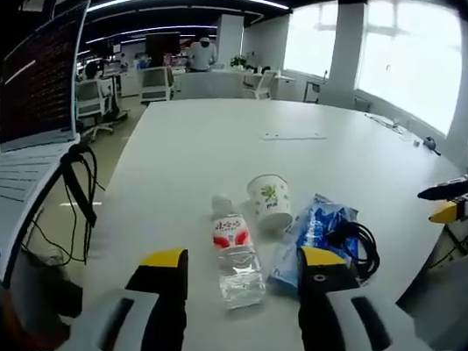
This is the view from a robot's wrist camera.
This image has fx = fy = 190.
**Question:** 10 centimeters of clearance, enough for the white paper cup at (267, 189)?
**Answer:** Yes

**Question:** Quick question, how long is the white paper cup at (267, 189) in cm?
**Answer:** 9.3 centimeters

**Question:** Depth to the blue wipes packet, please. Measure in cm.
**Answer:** 28.8 centimeters

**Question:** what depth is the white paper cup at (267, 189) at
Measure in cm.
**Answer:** 29.5 centimeters

